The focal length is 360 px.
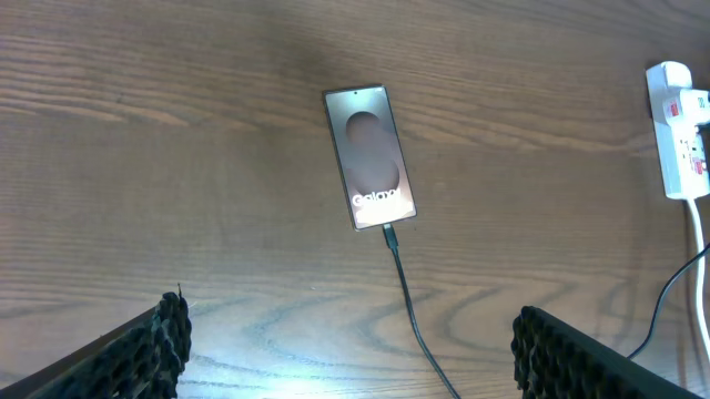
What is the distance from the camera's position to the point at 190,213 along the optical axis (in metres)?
0.37

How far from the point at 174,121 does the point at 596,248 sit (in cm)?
54.8

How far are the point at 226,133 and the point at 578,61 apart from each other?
1.655 ft

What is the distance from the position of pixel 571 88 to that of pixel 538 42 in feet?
0.27

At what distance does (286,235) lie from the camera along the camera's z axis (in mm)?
391

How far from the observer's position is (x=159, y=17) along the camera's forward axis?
393mm

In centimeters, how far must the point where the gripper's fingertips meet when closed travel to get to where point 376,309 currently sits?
32.0

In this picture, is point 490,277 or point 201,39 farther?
point 490,277

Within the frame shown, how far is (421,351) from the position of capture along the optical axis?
16.00 inches

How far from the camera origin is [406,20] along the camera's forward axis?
467mm

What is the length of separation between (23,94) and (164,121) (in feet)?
0.42

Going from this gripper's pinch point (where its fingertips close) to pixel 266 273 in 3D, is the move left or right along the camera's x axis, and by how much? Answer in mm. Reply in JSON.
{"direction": "left", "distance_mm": 95}

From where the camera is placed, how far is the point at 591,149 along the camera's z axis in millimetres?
507

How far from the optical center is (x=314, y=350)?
1.247 feet

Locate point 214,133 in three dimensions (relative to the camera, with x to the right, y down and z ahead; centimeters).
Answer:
(-15.5, -7.2, 38.9)

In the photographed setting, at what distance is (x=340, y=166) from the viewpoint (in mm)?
415

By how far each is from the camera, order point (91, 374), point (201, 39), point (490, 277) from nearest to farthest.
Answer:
point (91, 374) → point (201, 39) → point (490, 277)

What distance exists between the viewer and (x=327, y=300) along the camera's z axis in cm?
39.1

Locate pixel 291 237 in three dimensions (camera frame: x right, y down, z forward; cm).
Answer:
(-7.3, 4.1, 39.2)

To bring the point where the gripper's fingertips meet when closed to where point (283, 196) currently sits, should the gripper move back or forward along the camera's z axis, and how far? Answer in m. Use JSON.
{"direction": "forward", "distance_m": 0.301}

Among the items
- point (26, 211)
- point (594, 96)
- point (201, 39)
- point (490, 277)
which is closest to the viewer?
point (26, 211)

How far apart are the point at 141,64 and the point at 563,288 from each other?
1.854 feet

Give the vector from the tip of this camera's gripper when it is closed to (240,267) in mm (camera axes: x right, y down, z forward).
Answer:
(-122, 37, 280)

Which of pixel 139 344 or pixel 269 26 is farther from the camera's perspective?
pixel 269 26

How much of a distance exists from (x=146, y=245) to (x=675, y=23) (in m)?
0.84

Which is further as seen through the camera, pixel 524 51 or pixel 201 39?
pixel 524 51

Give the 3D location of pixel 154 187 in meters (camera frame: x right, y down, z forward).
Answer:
(-0.208, -0.012, 0.367)
